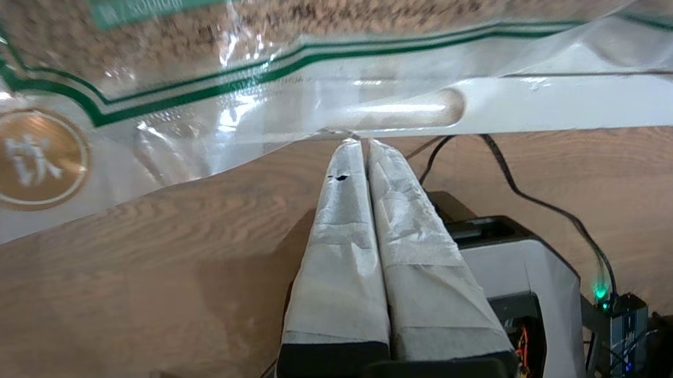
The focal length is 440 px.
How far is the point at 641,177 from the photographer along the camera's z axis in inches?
37.81

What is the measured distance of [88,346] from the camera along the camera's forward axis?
0.87m

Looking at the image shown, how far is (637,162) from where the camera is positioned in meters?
0.94

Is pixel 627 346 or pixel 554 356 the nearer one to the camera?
pixel 554 356

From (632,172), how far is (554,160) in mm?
198

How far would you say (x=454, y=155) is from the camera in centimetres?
85.7

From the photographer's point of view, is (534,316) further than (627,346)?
No

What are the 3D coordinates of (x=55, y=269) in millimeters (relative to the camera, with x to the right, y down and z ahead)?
(-520, 150, 801)

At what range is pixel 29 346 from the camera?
852 mm

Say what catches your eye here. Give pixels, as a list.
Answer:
- packet [272, 9]

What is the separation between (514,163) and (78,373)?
0.99 metres

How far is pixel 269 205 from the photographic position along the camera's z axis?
2.698 ft

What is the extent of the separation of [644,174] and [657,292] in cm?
33.0

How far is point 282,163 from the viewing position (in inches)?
31.34

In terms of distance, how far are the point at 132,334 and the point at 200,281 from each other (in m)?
0.18

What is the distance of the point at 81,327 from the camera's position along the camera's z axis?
33.66 inches

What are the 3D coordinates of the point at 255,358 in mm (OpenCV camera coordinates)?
(-176, 370, 960)
